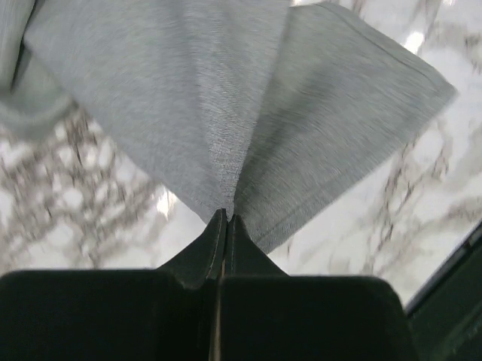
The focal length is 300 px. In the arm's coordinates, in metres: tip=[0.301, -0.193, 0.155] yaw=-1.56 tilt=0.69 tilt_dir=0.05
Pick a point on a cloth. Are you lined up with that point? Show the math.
Cloth: pixel (291, 127)
Going straight down, the gripper lands at: (242, 177)
Gap right in the image ≈ 0.045 m
Gap up in the image ≈ 0.048 m
Image right, in the arm's axes = (cos(yaw), sin(yaw)) = (cos(-1.56), sin(-1.56)) = (0.011, -1.000)
Image up, in the arm's axes = (-sin(yaw), cos(yaw)) = (1.000, 0.011)
Move = gap right × image right + gap up × image up = 0.045 × (0.011, -1.000) + 0.048 × (1.000, 0.011) = (0.048, -0.044) m
New position = tip + move = (0.301, -0.193) + (0.048, -0.044) = (0.349, -0.237) m
Length of the move = √(0.048² + (-0.044)²) = 0.065 m
Lined up (within 0.02 m)? 0.065 ≥ 0.02, so no
